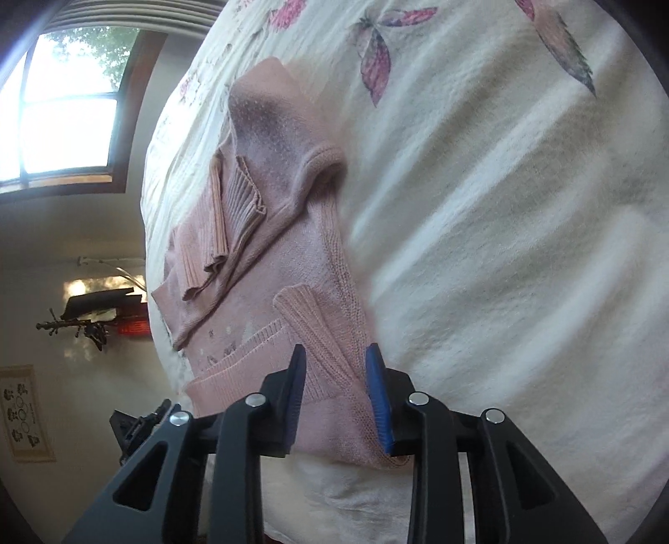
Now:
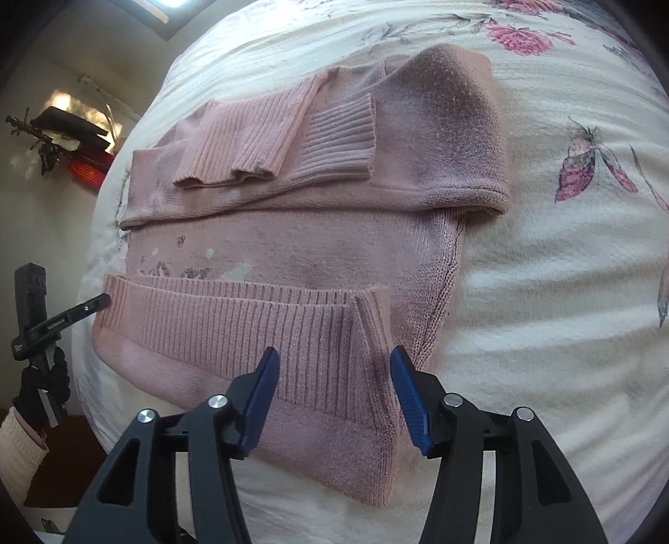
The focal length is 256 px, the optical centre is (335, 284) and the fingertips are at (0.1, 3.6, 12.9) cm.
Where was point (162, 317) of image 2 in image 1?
[225, 392]
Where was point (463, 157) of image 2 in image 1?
[293, 151]
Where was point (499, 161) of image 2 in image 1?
[308, 130]
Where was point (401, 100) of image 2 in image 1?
[250, 145]
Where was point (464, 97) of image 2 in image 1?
[263, 111]
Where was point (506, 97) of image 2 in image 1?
[302, 68]
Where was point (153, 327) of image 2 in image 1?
[224, 402]
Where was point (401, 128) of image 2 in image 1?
[260, 165]
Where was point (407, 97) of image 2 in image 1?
[250, 140]
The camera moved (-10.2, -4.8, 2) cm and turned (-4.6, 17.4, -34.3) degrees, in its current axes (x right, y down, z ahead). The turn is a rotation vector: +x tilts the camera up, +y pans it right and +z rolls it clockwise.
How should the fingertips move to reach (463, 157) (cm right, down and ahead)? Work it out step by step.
Match in image 1: (293, 151)
Lens distortion: too large to triangulate
Depth ≈ 14.9 cm
Right of the camera ≈ 9.0 cm
Down from the camera ≈ -9.0 cm
Offset = (right, down, depth) − fingertips = (9.0, -9.0, 14.9) − (0.1, 3.6, 12.9) = (8.9, -12.6, 2.0) cm
If I closed now, would that point be between the fingertips? no
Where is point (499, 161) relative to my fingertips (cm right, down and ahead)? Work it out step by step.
Match in image 1: (308, 130)
Lens distortion: too large to triangulate
Depth ≈ 13.1 cm
Right of the camera ≈ 10.9 cm
Down from the camera ≈ -8.2 cm
Offset = (right, down, depth) − fingertips = (10.9, -8.2, 13.1) − (0.1, 3.6, 12.9) = (10.8, -11.8, 0.2) cm
If I closed now, would that point be between the fingertips? no
